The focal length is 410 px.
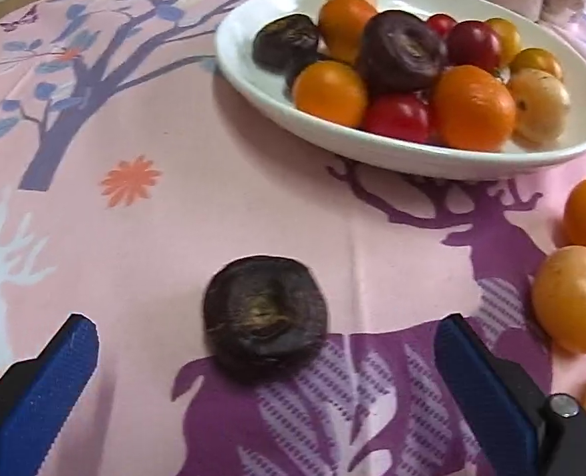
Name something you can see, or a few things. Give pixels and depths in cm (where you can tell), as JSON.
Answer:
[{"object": "white oval plate", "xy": [258, 79]}, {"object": "dark brown fruit", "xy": [266, 316], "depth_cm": 12.5}]

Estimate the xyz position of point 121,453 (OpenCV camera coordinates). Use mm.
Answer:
(-55, 73, 114)

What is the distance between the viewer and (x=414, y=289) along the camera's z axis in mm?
155

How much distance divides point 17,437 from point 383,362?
0.11 metres

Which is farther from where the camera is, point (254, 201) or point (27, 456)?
point (254, 201)

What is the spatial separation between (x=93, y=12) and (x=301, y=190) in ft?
1.14

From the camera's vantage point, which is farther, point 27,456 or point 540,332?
point 540,332

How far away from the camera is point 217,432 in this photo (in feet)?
0.40

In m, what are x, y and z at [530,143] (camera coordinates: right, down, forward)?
(0.132, -0.049, 0.195)

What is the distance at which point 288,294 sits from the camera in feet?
0.42

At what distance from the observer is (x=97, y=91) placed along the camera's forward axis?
0.827 feet

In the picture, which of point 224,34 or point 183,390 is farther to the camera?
point 224,34

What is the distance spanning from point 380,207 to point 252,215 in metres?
0.06

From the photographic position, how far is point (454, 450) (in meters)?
0.12

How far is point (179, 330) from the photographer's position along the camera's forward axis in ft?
0.47

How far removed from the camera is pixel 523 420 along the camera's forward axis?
6.9 centimetres

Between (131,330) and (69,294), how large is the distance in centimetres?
3.5

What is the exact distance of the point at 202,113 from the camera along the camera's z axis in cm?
22.5
